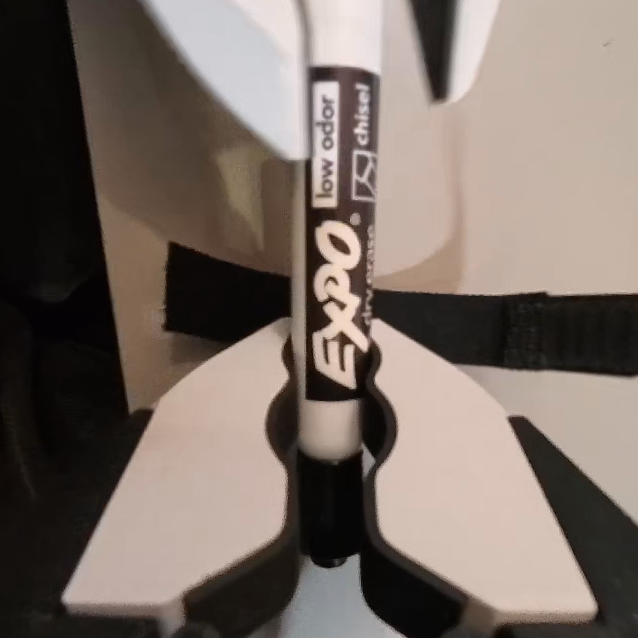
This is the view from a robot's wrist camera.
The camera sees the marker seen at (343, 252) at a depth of 0.103 m.
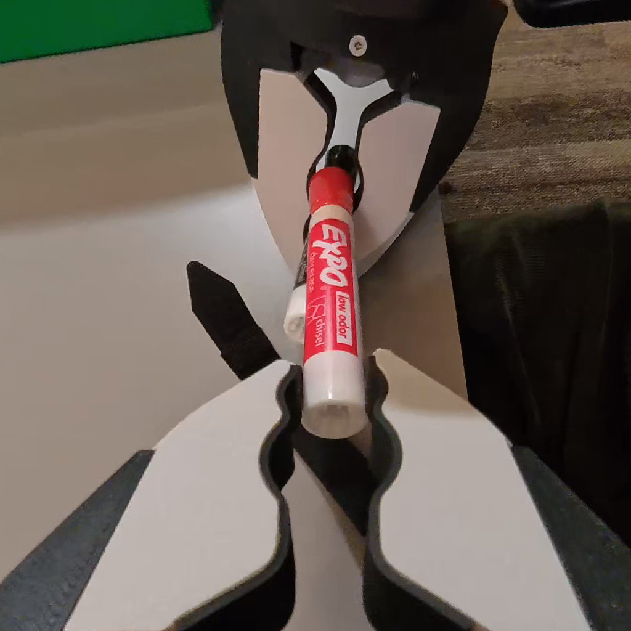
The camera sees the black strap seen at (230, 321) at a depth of 0.216 m.
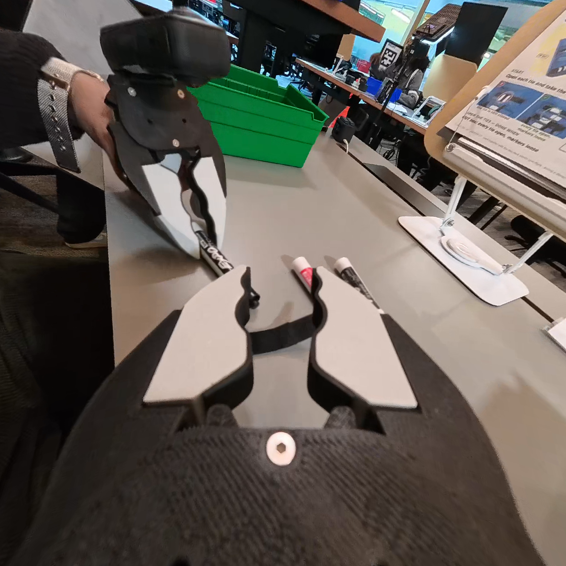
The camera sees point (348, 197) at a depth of 0.486 m.
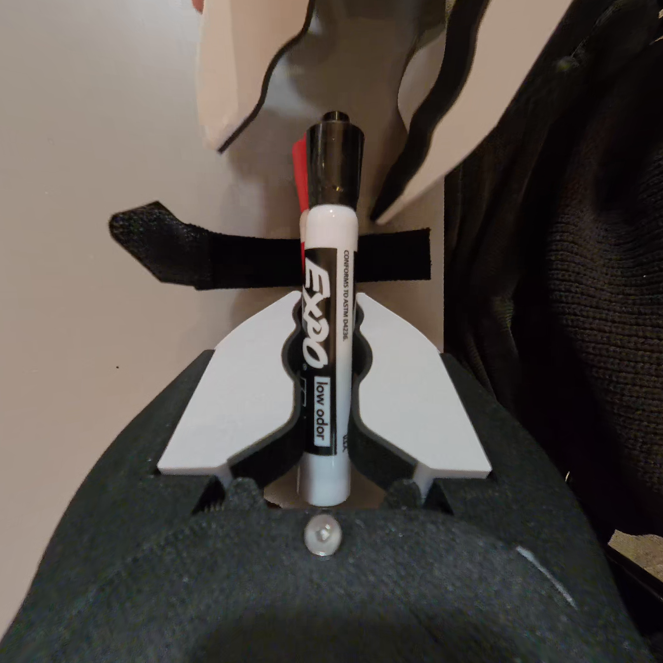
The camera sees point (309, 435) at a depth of 0.101 m.
